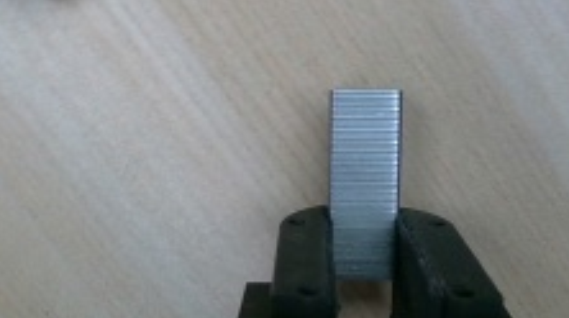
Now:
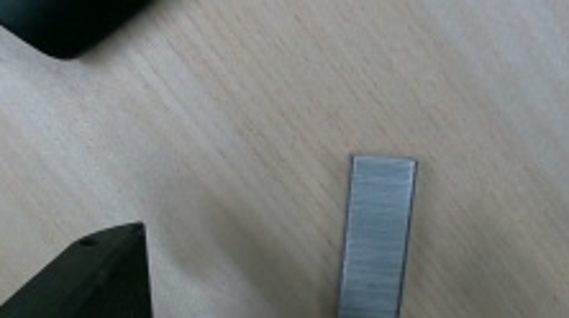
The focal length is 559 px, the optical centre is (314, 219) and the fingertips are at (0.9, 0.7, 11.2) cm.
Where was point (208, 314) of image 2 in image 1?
[174, 266]
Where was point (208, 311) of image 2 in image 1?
[175, 264]
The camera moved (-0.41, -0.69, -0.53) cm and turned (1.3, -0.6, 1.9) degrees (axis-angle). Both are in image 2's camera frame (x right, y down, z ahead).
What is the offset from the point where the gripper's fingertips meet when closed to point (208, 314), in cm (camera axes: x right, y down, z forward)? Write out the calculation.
Same point in image 1: (174, 266)
Lens distortion: small
Corrected for the turn = (174, 266) rotated by (-1.3, 0.6, -1.9) degrees = (182, 283)
Shift in y = 283 − 314 = -31 px
Pixels from centre = 283 − 219 = 64 px
Depth = (focal length × move down − pixels from centre × move ahead) ÷ shift = (559 × (-0.69) − 64 × (-0.53)) ÷ (-31) = (-385.71 − (-33.92)) ÷ (-31) = -351.79 ÷ (-31) = 11.3 cm
Right of the camera = (x − centre x) × depth ÷ focal length = (208 − 314) × 11.3 ÷ 559 = -2.1 cm
Down from the camera = (y − centre y) × depth ÷ focal length = (314 − 219) × 11.3 ÷ 559 = 1.9 cm
From the fingertips = (right, down, depth) − fingertips = (-2.1, 1.9, 11.3) − (0.9, 0.7, 11.2) = (-3.0, 1.2, 0.1) cm
Between the fingers? maybe
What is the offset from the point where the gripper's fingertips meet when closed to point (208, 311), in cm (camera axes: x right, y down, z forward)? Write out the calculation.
Same point in image 1: (175, 264)
Lens distortion: small
Corrected for the turn = (175, 264) rotated by (-1.3, 0.6, -1.9) degrees = (183, 281)
Shift in y = 281 − 311 = -30 px
Pixels from centre = 281 − 219 = 62 px
Depth = (focal length × move down − pixels from centre × move ahead) ÷ shift = (559 × (-0.69) − 62 × (-0.53)) ÷ (-30) = (-385.71 − (-32.86)) ÷ (-30) = -352.85 ÷ (-30) = 11.8 cm
Right of the camera = (x − centre x) × depth ÷ focal length = (208 − 314) × 11.8 ÷ 559 = -2.2 cm
Down from the camera = (y − centre y) × depth ÷ focal length = (311 − 219) × 11.8 ÷ 559 = 1.9 cm
From the fingertips = (right, down, depth) − fingertips = (-2.2, 1.9, 11.8) − (0.9, 0.7, 11.2) = (-3.1, 1.2, 0.6) cm
Between the fingers? maybe
